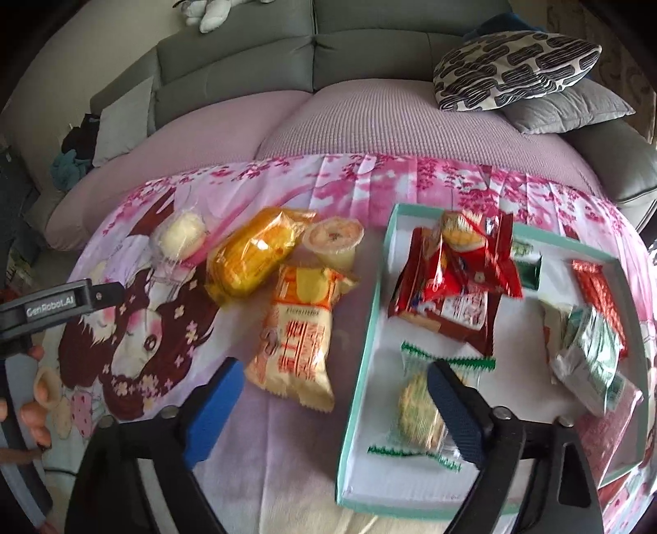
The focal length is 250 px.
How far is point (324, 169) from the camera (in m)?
0.300
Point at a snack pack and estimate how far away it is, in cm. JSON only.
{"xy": [288, 366], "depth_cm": 13.9}
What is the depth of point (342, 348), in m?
0.177
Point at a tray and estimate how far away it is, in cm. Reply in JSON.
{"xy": [416, 488], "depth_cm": 11.7}
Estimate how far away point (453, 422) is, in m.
0.076
